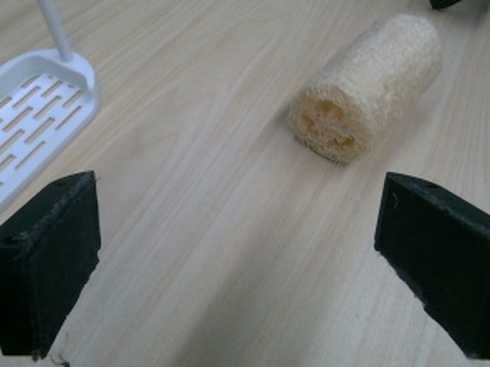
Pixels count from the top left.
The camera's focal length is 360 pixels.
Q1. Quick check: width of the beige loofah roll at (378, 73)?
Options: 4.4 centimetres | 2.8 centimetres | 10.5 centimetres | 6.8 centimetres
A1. 4.4 centimetres

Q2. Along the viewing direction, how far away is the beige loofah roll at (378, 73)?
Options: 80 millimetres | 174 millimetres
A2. 174 millimetres

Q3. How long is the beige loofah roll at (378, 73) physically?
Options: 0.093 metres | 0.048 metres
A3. 0.093 metres

